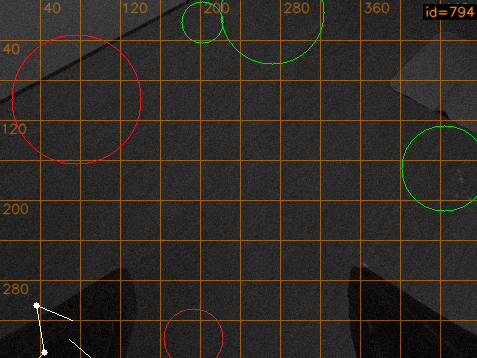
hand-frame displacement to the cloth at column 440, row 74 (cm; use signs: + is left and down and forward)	-21.0, -4.5, 25.1
